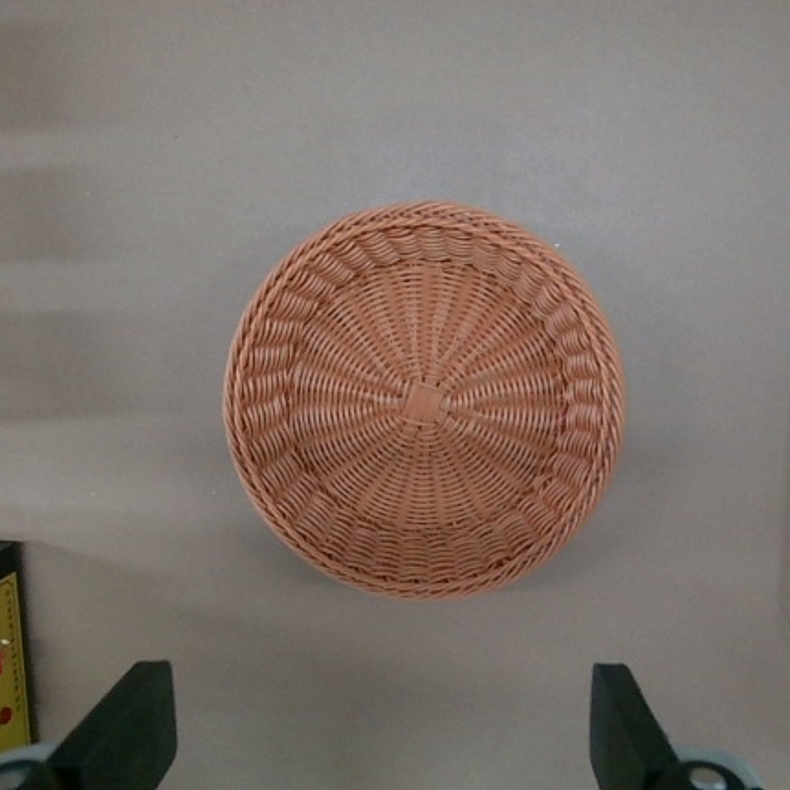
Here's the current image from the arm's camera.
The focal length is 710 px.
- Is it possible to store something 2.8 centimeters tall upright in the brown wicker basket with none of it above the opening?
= yep
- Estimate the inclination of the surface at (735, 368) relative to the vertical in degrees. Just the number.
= 90
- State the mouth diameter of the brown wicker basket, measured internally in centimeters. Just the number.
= 27.1
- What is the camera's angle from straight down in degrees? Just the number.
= 9
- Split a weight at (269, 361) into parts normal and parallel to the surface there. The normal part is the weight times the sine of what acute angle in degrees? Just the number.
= 34
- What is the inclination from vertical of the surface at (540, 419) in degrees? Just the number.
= 88
